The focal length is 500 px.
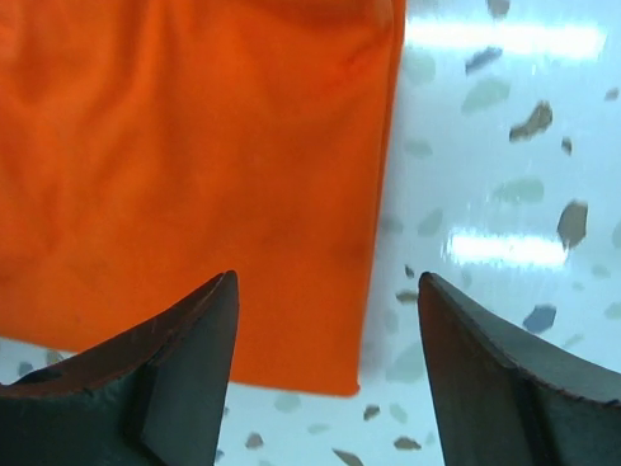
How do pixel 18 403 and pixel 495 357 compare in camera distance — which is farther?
pixel 495 357

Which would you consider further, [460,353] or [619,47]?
[619,47]

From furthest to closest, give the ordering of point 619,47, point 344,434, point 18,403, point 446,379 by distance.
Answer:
point 344,434, point 619,47, point 446,379, point 18,403

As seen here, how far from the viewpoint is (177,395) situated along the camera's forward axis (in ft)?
0.303

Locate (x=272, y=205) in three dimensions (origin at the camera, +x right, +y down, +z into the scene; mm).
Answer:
(-17, -12, 220)

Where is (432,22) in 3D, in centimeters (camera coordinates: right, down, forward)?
(4.9, -8.5, 19.6)

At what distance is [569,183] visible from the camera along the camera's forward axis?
20.4 cm

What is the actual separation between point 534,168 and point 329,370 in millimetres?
129

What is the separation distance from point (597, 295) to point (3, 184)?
0.276m

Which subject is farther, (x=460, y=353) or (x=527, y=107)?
(x=527, y=107)

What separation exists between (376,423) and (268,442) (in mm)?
58

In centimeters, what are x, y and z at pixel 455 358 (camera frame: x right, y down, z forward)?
(3.1, 2.6, 10.4)

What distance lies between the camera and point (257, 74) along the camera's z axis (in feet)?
0.670

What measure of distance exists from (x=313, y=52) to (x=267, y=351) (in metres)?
0.135

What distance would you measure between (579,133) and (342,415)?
17.1 centimetres

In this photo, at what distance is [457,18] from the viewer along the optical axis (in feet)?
0.637

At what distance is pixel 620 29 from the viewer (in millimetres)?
186

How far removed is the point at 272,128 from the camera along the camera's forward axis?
21.2 cm

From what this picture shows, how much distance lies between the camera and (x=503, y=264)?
0.716 ft

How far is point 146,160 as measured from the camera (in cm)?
22.0

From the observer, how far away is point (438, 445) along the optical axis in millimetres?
248

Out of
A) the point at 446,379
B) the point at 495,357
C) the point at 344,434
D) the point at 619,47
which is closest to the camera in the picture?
the point at 495,357

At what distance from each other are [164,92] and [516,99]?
14.5 centimetres
